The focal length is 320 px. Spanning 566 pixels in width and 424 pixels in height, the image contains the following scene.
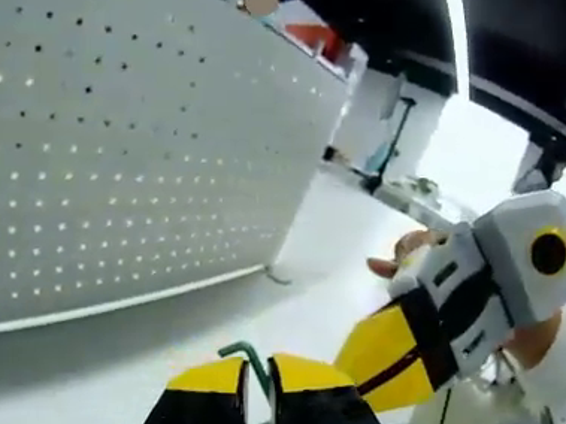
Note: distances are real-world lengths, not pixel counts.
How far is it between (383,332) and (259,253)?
449 millimetres

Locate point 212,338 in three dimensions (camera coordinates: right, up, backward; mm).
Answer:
(-88, -163, -380)

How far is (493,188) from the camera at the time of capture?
4.25 m

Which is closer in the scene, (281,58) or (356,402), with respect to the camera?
(356,402)

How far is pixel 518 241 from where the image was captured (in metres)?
0.14

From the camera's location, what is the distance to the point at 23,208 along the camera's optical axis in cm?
20.1

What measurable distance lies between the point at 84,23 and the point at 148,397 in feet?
1.12

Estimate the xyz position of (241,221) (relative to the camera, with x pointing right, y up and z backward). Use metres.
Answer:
(-0.062, -0.014, -0.467)

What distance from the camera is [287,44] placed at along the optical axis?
34.9cm

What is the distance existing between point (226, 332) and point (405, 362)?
325mm

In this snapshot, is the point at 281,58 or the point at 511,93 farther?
the point at 511,93

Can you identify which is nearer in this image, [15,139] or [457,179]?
[15,139]

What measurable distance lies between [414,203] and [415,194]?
303 millimetres

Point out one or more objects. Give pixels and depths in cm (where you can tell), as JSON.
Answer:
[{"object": "pegboard", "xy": [56, 141], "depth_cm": 20.2}, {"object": "green hook", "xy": [259, 369]}]

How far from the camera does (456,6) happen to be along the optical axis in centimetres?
207.3

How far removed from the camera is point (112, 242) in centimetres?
30.0

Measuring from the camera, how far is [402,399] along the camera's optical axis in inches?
4.32

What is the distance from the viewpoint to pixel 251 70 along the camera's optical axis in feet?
1.08
